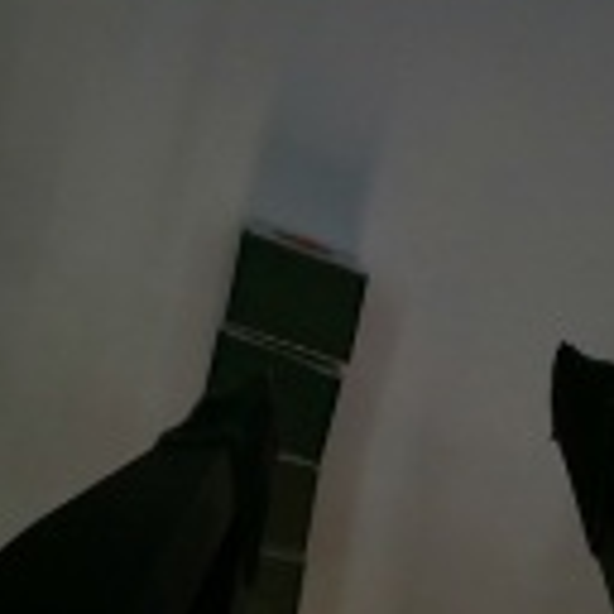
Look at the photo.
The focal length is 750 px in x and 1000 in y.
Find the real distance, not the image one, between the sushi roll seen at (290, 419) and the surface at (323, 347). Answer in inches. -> approximately 0.9 inches
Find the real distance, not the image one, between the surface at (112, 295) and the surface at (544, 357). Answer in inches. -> approximately 6.4 inches
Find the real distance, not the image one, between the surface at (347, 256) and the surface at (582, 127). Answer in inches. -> approximately 3.8 inches
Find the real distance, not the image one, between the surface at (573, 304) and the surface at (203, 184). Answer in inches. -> approximately 5.6 inches
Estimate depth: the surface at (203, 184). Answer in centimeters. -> approximately 27.3 centimeters
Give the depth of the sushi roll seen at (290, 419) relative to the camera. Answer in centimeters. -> approximately 26.3 centimeters
